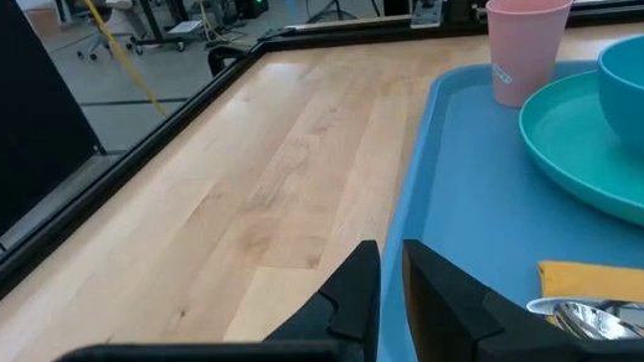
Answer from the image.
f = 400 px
<question>Estimate the distance between the camera and the point at (x=396, y=186). Measure in cm.</question>
<answer>37.1 cm</answer>
<question>Which object lies further away from the lens, the point at (x=181, y=81) or the point at (x=382, y=311)?</question>
<answer>the point at (x=181, y=81)</answer>
<question>Roughly how far is the point at (x=580, y=231) from the point at (x=583, y=218) in the actual scene (cm)?</question>
<answer>1.4 cm</answer>
<question>Identify the one closer to the camera: the point at (x=583, y=218) or the point at (x=325, y=190).</question>
<answer>the point at (x=583, y=218)</answer>
<question>depth from camera for the point at (x=580, y=231)
Measure in cm.</question>
<answer>28.2 cm</answer>
<question>At what distance from the camera does the point at (x=154, y=14) appear (cm)?</question>
<answer>467.0 cm</answer>
<question>Find the distance between the point at (x=325, y=190) and the point at (x=154, y=14). Measure in cm.</question>
<answer>505.7 cm</answer>
<question>Based on this photo, what's the distance between the point at (x=396, y=186) and the point at (x=382, y=311) (cm)?</question>
<answer>15.0 cm</answer>
